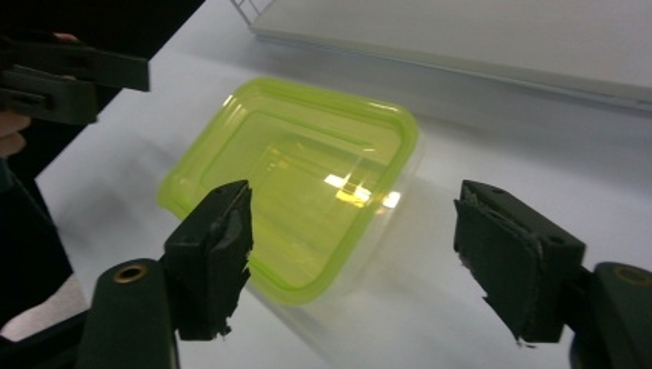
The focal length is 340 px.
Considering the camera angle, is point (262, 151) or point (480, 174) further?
point (262, 151)

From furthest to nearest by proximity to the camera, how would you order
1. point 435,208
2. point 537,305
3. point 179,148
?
point 179,148 > point 435,208 > point 537,305

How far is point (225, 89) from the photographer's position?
347 mm

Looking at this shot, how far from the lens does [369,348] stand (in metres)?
0.168

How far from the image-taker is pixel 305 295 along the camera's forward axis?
0.150 meters

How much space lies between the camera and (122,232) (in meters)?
0.303

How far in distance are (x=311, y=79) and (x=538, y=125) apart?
18.1 cm

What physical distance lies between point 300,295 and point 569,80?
178mm

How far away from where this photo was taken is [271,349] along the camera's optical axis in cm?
19.0

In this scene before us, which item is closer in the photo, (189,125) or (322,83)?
(322,83)

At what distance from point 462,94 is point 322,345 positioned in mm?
175

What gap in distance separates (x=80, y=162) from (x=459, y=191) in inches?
17.33

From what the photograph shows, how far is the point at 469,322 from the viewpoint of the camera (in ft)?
0.506

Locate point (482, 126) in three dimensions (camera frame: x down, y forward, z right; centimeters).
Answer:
(-3.4, 19.9, 9.4)

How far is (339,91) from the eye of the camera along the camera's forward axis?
0.271 metres

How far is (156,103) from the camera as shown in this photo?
15.78 inches

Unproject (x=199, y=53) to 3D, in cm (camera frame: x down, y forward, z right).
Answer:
(-16.4, 41.7, -15.8)
